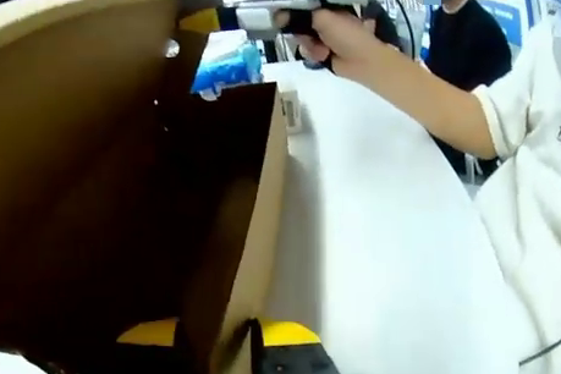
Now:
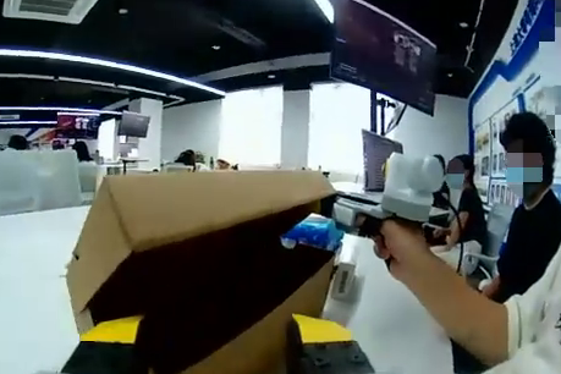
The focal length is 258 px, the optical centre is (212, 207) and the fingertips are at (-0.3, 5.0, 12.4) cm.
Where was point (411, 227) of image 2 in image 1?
[346, 14]
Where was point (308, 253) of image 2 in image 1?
[244, 93]
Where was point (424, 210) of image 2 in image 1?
out of view
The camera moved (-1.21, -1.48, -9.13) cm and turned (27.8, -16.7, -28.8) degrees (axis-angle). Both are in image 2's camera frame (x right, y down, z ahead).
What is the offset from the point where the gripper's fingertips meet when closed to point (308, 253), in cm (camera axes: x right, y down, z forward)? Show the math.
Match in image 1: (244, 93)
Lens distortion: too large to triangulate
Estimated depth ≈ 34.0 cm
Right of the camera ≈ 13.4 cm
Down from the camera ≈ 6.5 cm
Offset = (right, down, depth) - fingertips = (13.4, 6.5, 34.0) - (-0.3, 5.0, 12.4) = (13.7, 1.5, 21.6) cm
Between the fingers? no
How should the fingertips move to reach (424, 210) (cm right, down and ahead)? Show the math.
Match in image 1: out of view, so can't triangulate
Estimated depth ≈ 21.3 cm
Right of the camera ≈ 23.4 cm
Down from the camera ≈ 0.4 cm
Offset = (right, down, depth) - fingertips = (23.4, 0.4, 21.3) - (-0.3, 5.0, 12.4) = (23.7, -4.6, 8.9) cm
Between the fingers? no
